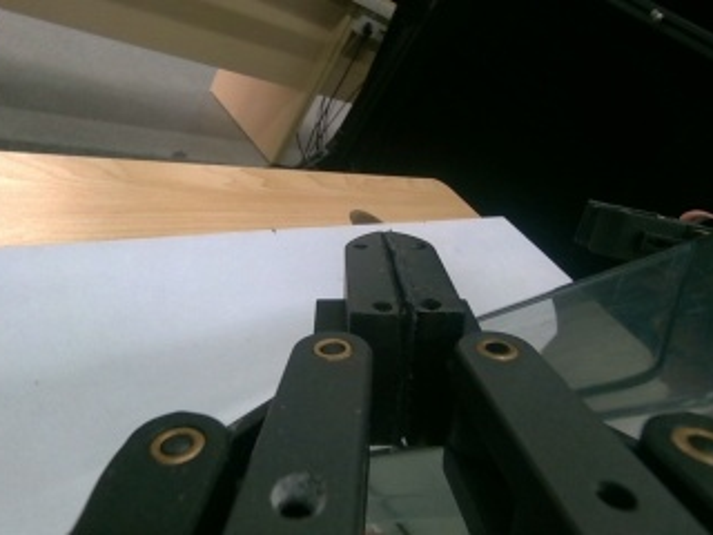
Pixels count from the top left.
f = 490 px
Estimate how far point (110,406) lies from point (493,157) in the physical scene. Tell me briefly.
Answer:
About 1.216m.
Give me the depth of point (286,266). Answer in a sentence.
Answer:
It's about 0.309m away.
Based on this photo, what's the distance between point (609,440) and point (286,266)? Answer in a sentence.
Answer:
It comes to 0.264m.
Does point (426,344) or point (609,440) sit farther from the camera? Answer in a sentence.
Answer:
That's point (426,344).
